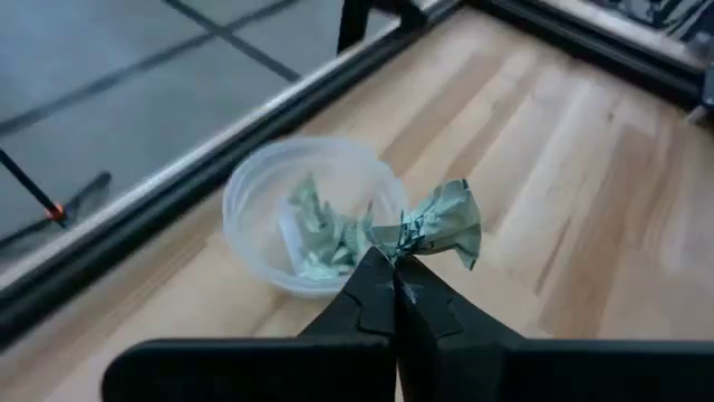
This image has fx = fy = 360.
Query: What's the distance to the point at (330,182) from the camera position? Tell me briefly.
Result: Maybe 0.8 ft.
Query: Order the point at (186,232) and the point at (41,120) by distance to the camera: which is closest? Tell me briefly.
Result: The point at (186,232), by the look of it.
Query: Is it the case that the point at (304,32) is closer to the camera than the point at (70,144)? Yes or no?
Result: No.
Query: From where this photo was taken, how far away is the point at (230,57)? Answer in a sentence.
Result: The camera is 5.2 ft from the point at (230,57).
